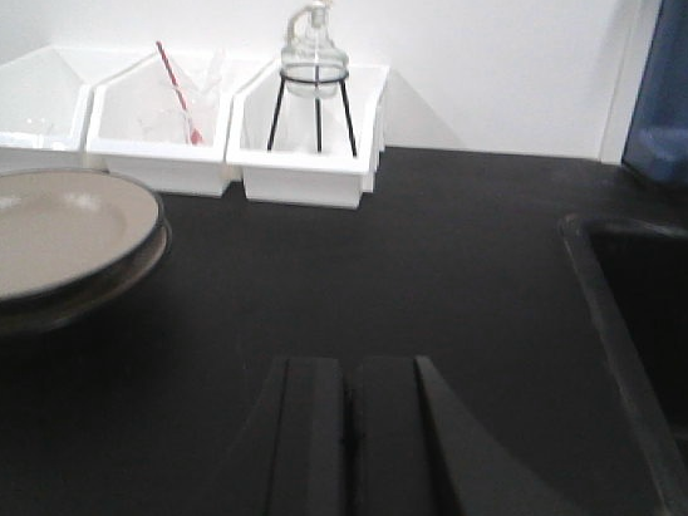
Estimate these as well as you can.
**Question:** Camera-to-pixel x=561, y=318 range, in metres? Return JSON.
**Answer:** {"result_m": 0.521}

**Question:** checking depth order, pixel x=180, y=393 or pixel x=281, y=269 nearer the camera? Return JSON.
**Answer:** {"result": "pixel x=180, y=393"}

**Question:** Checking: how far is pixel x=143, y=10 from my camera right now, in metres? Return JSON.
**Answer:** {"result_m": 0.829}

**Question:** I need the actual distance from pixel x=281, y=269 to pixel x=180, y=393, not the on-screen one. (in metres) Return JSON.
**Answer:** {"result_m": 0.176}

**Question:** Next: pixel x=315, y=167 or pixel x=442, y=137, which is closer to the camera? Return JSON.
**Answer:** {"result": "pixel x=315, y=167"}

**Question:** Pixel x=138, y=278 is how far from the camera, in metres? Return JSON.
**Answer:** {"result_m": 0.473}

